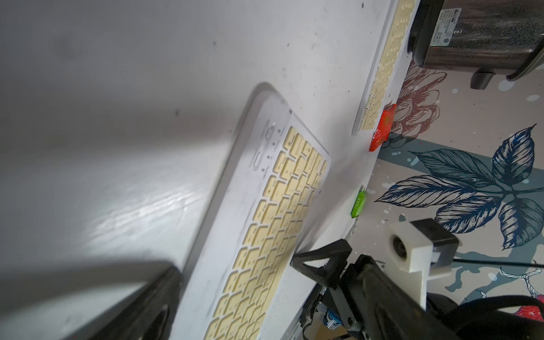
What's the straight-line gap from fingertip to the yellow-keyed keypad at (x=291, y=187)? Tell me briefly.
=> Measured from the fingertips, the yellow-keyed keypad at (x=291, y=187) is 0.079 m away.
